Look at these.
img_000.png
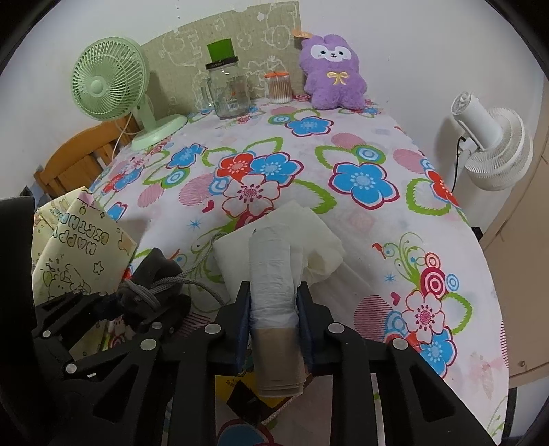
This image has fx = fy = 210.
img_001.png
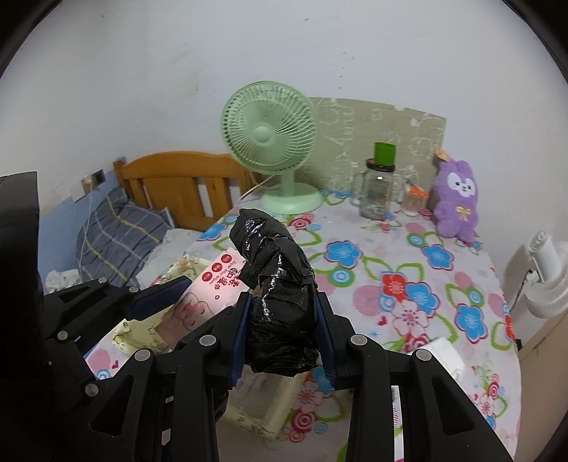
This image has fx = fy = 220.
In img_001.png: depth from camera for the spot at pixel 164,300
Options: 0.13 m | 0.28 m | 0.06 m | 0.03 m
0.13 m
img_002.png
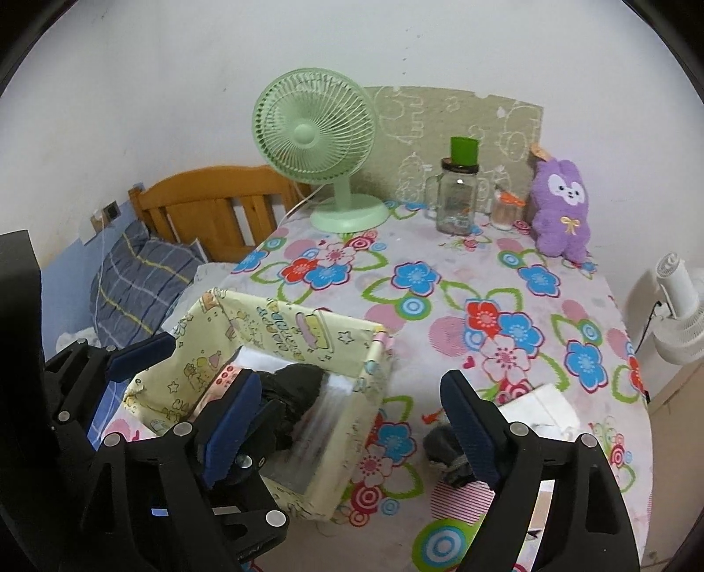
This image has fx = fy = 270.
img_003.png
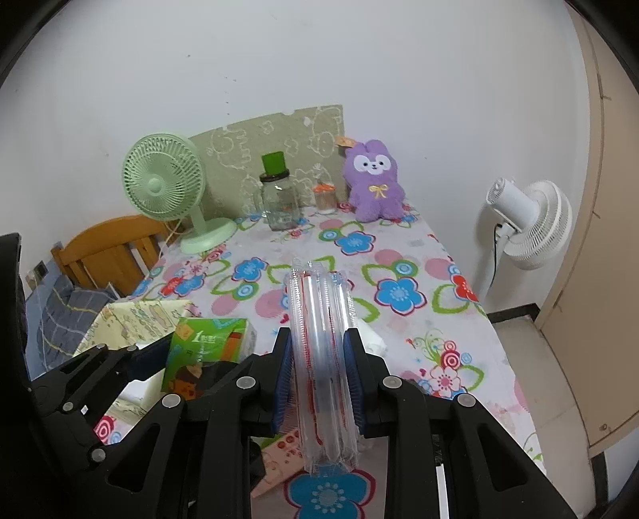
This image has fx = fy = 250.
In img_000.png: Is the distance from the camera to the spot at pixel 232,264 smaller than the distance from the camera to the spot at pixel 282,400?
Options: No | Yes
No
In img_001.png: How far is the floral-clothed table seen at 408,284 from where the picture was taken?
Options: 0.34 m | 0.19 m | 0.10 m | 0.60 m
0.34 m
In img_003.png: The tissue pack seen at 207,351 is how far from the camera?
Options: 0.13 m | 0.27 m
0.13 m
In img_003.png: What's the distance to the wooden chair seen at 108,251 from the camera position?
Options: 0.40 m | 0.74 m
0.74 m
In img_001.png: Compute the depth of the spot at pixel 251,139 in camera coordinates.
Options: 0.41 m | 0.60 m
0.41 m
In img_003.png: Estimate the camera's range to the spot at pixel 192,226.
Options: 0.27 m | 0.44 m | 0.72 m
0.72 m
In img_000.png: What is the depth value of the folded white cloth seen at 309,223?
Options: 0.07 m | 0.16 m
0.16 m
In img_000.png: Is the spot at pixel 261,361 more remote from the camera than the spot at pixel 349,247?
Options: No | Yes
No
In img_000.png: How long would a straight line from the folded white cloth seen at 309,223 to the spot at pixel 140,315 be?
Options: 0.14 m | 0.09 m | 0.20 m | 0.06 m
0.14 m
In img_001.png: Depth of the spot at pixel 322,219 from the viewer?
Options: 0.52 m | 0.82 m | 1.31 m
0.52 m
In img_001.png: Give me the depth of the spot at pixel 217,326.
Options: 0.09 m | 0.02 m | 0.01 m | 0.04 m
0.09 m
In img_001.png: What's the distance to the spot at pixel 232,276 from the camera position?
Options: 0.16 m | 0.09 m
0.16 m
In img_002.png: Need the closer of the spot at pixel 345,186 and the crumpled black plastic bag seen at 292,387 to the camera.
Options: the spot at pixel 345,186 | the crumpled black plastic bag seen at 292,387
the crumpled black plastic bag seen at 292,387
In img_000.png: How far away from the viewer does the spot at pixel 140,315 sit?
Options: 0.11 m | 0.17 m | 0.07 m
0.11 m
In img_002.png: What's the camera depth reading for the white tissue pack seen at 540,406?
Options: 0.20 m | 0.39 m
0.20 m
